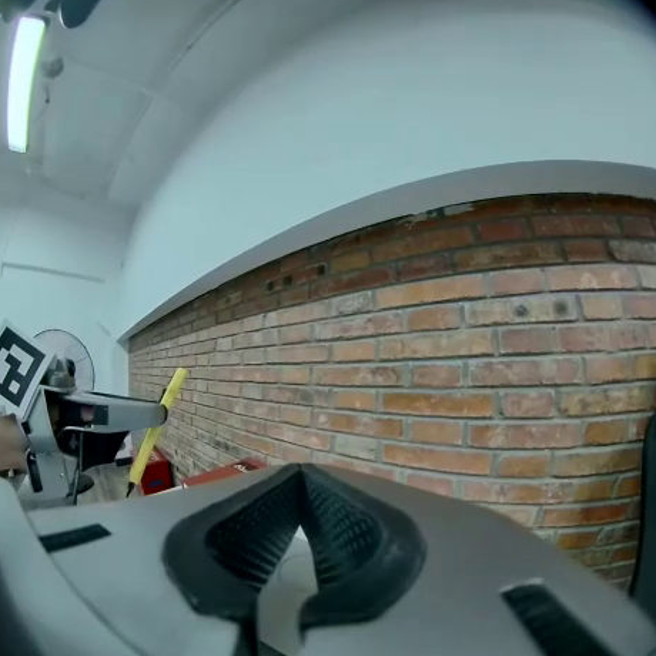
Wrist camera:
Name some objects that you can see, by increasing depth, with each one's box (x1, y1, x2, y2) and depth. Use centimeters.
- red box: [183, 458, 267, 488], 63.4 cm
- red box: [140, 449, 174, 495], 103.2 cm

